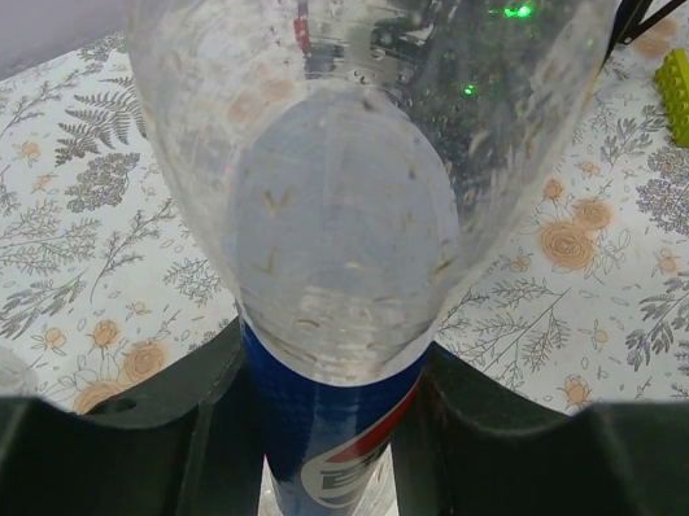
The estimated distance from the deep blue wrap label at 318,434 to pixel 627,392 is 33 cm.
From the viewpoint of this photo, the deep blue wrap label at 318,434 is 10 cm away.
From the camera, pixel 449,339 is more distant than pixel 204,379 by 28 cm.
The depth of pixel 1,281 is 39 cm.
